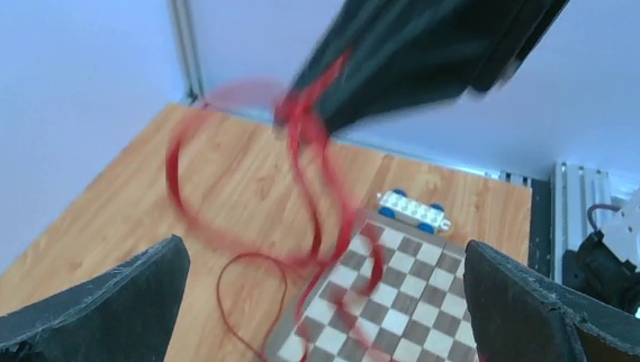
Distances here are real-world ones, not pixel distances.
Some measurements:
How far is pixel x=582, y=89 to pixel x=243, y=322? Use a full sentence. Measured in 3D, the distance from pixel x=582, y=89 to pixel x=243, y=322 is 635 mm.
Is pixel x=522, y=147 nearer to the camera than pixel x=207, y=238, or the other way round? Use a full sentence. In the comparison between pixel x=207, y=238 and pixel x=522, y=147, the closer to the camera is pixel x=207, y=238.
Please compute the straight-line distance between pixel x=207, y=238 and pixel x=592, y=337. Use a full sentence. The straight-line distance between pixel x=207, y=238 and pixel x=592, y=337 is 695 mm.
